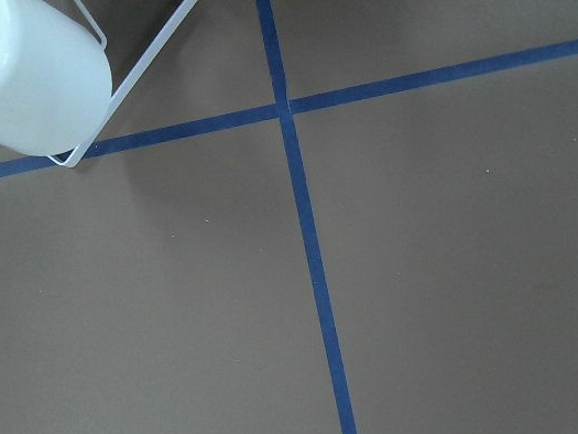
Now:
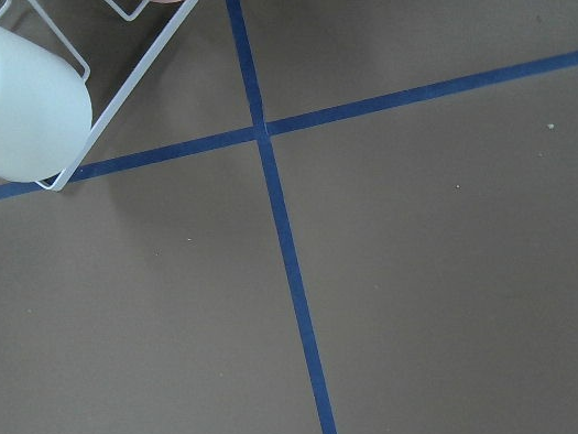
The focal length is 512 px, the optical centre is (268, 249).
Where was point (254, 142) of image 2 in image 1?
[277, 120]
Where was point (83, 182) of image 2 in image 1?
[97, 158]
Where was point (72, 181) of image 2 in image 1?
[86, 157]
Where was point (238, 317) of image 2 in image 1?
[255, 302]
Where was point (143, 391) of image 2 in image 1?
[157, 376]
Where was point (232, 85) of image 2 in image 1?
[255, 60]
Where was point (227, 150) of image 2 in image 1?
[248, 128]
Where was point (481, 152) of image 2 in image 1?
[513, 136]
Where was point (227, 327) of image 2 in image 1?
[244, 312]
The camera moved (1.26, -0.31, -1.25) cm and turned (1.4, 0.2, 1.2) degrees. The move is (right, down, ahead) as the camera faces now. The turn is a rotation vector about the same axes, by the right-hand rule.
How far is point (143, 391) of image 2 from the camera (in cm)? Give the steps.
In image 1: (157, 376)
Lens distortion: small
Without the rotation = (157, 376) rotated by (-1.4, -0.2, -1.2) degrees = (157, 392)
Parallax in x = 157 - 143 = 14 px
Pixels from centre = 157 - 268 = -111 px
Depth = (focal length · move right - pixels from centre · move ahead) / parallax = (512 · 1.26 - (-111) · (-1.25)) / 14 = (645.12 - 138.75) / 14 = 506.37 / 14 = 36.2 cm
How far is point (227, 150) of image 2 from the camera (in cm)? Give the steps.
In image 1: (248, 128)
Lens distortion: small
Without the rotation = (248, 128) rotated by (-1.4, -0.2, -1.2) degrees = (244, 142)
Parallax in x = 244 - 227 = 17 px
Pixels from centre = 244 - 268 = -24 px
Depth = (focal length · move right - pixels from centre · move ahead) / parallax = (512 · 1.26 - (-24) · (-1.25)) / 17 = (645.12 - 30) / 17 = 615.12 / 17 = 36.2 cm
